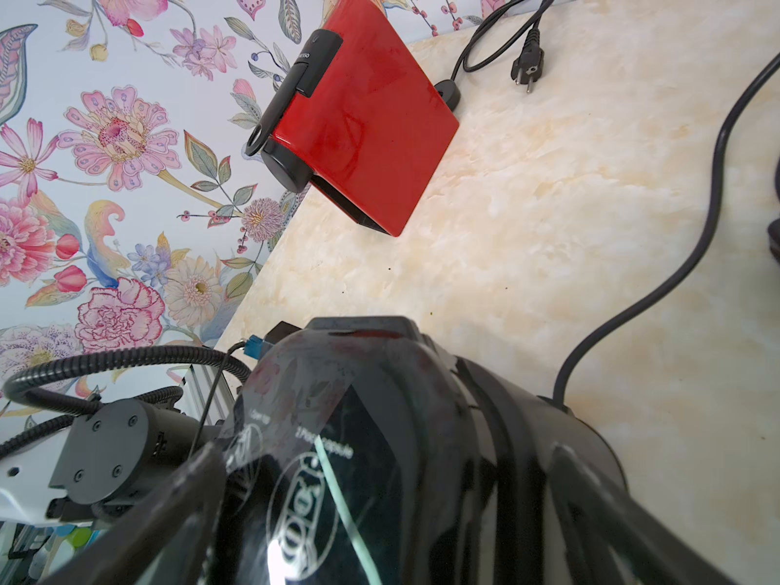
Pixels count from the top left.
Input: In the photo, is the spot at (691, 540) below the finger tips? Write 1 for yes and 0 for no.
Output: 1
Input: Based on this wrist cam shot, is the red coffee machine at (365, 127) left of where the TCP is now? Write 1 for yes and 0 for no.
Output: 1
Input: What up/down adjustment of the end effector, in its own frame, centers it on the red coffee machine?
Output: Up 6.6 centimetres
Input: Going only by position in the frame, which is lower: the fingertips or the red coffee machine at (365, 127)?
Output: The fingertips
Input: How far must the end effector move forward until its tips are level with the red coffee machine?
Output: Around 35.8 centimetres
